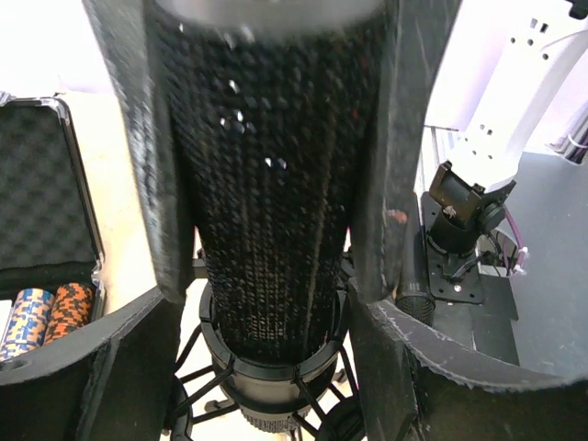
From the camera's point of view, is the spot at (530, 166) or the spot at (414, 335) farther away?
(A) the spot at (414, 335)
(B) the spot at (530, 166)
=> (B)
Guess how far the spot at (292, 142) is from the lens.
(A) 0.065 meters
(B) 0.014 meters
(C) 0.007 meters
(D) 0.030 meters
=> (A)
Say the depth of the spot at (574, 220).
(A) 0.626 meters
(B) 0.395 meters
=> (A)
